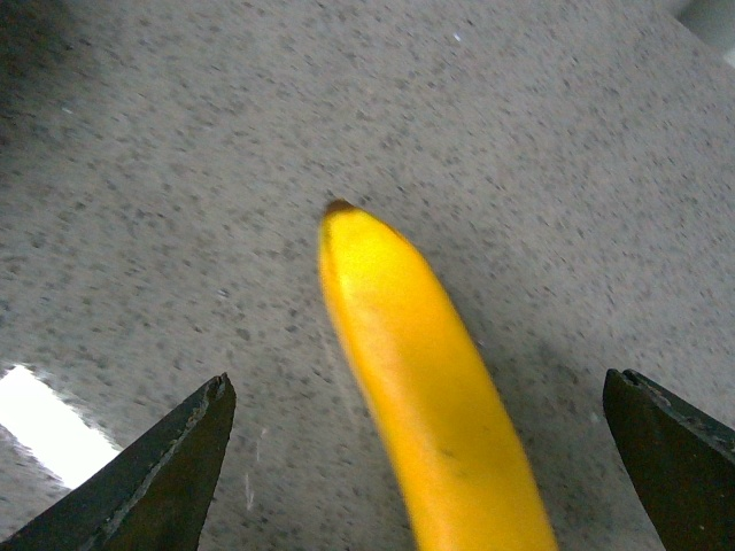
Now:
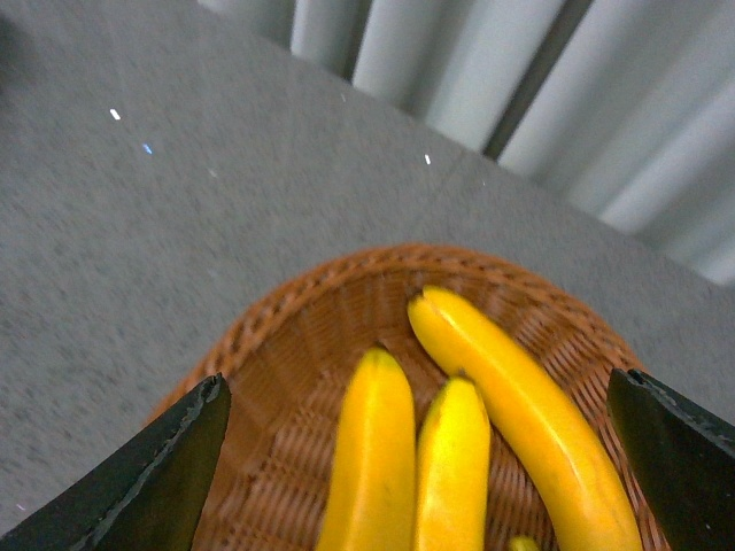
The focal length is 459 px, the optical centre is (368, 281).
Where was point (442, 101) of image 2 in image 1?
out of view
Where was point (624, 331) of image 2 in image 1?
out of view
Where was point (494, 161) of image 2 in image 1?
out of view
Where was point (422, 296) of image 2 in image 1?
out of view
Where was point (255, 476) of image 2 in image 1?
out of view
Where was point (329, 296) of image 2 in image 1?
out of view
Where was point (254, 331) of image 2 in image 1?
out of view
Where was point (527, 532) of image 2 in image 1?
out of view
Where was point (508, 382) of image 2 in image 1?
out of view
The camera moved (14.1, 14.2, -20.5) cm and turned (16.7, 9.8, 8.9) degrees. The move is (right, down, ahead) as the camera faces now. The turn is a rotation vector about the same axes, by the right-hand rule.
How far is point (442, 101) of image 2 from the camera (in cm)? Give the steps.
Match in image 1: out of view, so can't triangulate
Estimated depth: about 46.7 cm
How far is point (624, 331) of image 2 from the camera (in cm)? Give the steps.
Match in image 1: out of view, so can't triangulate
Estimated depth: about 36.1 cm
